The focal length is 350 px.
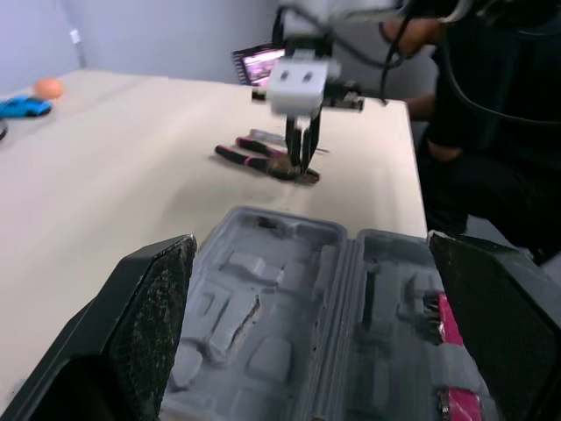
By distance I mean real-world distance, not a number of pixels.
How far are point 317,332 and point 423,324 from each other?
7.7 cm

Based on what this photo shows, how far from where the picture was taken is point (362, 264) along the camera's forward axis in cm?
28.7

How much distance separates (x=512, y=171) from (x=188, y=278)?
0.935 metres

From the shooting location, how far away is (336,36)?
0.938 feet

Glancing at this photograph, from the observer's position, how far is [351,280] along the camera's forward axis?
0.888ft

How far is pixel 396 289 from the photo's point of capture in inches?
10.57

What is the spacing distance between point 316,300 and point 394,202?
0.180 m

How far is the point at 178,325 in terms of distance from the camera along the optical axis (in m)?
0.085

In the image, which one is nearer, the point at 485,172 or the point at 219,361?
the point at 219,361

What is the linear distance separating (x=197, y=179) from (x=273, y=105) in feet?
0.578

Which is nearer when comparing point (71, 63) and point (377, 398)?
point (377, 398)

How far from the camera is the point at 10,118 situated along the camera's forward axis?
0.560 metres

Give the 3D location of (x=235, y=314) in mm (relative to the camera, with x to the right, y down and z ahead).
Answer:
(-35, 73, 246)

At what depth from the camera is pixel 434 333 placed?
0.238m

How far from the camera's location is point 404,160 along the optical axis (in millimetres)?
474

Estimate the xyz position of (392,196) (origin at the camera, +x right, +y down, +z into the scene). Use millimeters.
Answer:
(125, -17, 401)

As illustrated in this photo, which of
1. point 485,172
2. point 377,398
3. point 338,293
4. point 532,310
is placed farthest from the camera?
point 485,172

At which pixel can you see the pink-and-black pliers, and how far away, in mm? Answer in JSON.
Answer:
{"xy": [259, 160], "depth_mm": 440}
